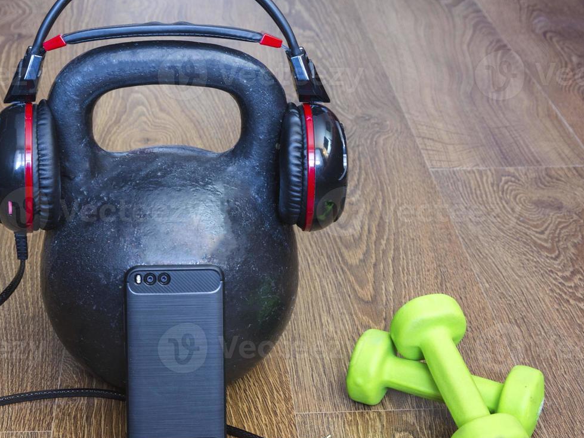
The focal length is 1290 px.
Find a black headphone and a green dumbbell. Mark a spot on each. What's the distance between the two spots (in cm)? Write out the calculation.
Black headphone: at (39, 132), depth ~ 92.7 cm
Green dumbbell: at (422, 383), depth ~ 101.7 cm
Gap in the image plane ~ 34.9 cm
Depth gap = 101.7 - 92.7 = 9.0 cm
Straight-line distance = sqrt(gap in the image plane**2 + depth gap**2) = sqrt(34.9**2 + 9.0**2) = 36.0 cm
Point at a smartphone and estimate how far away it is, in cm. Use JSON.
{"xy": [175, 363], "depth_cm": 94.8}
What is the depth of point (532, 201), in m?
1.329
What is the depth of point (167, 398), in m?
0.949
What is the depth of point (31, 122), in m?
0.925
